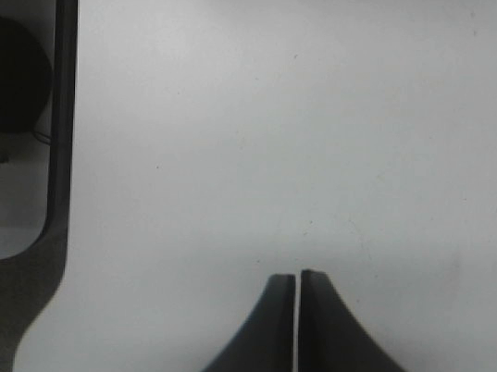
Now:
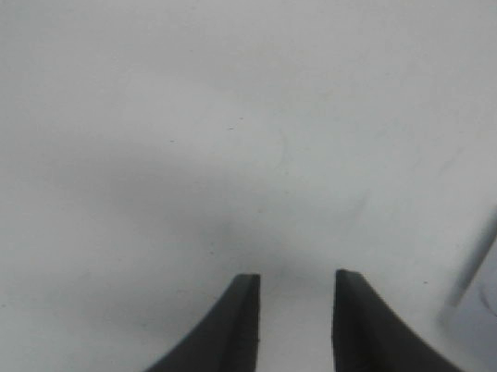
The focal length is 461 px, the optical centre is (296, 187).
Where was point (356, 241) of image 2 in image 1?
[466, 304]
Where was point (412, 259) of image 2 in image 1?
out of view
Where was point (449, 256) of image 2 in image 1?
out of view
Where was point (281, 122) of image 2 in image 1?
[351, 214]
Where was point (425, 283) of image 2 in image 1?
out of view
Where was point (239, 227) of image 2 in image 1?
hidden
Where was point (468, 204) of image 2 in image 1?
out of view
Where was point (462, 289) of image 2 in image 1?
out of view
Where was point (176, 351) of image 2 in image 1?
on the gripper
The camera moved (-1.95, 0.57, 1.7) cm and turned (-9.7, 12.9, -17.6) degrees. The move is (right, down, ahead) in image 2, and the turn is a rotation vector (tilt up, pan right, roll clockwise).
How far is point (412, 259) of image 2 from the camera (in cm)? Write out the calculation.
Match in image 1: out of view, so can't triangulate
Depth by eye ≈ 31.0 cm
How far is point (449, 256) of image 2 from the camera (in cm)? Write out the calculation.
Match in image 1: out of view, so can't triangulate
Depth by eye ≈ 31.8 cm
